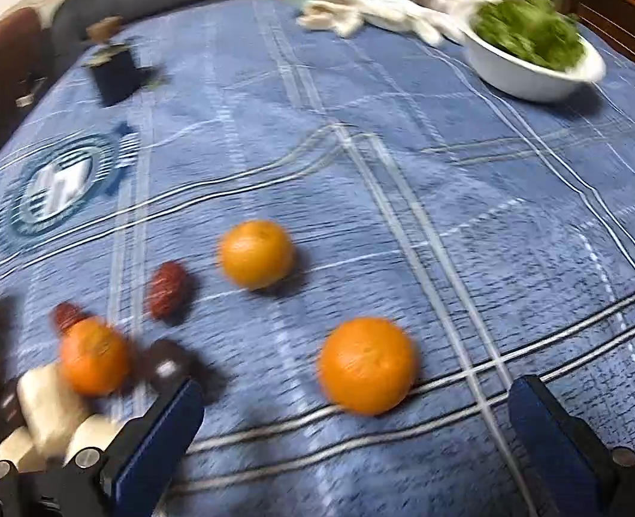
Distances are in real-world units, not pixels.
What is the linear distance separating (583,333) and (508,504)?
9.0cm

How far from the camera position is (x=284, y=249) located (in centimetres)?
15.9

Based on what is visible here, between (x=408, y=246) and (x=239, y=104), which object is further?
(x=239, y=104)

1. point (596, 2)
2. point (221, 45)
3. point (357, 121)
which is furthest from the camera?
point (596, 2)

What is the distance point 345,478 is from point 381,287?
0.088m

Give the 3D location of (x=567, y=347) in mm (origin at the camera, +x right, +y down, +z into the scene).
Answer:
(116, 41, 141)

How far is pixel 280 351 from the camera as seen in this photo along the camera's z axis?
156mm

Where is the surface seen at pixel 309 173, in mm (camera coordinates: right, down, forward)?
(-5, -52, 222)

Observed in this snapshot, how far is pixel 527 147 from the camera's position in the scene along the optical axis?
23.2 centimetres

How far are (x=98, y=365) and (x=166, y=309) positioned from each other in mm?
43

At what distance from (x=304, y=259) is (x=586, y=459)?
151mm

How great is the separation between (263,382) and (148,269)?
0.095m

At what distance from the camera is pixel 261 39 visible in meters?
0.388

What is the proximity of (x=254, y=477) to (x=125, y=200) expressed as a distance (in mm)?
196

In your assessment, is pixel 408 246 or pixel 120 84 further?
pixel 120 84

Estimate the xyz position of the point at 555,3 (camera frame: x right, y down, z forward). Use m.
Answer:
(0.914, -1.050, 0.991)

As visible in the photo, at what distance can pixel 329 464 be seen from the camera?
125 mm

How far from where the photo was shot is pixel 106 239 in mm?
209

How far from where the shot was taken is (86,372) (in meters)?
0.129

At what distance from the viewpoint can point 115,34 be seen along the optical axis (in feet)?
0.976

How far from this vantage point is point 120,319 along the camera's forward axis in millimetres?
172

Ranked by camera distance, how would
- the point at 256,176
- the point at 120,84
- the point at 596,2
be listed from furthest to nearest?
the point at 596,2 → the point at 120,84 → the point at 256,176

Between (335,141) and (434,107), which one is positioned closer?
(335,141)
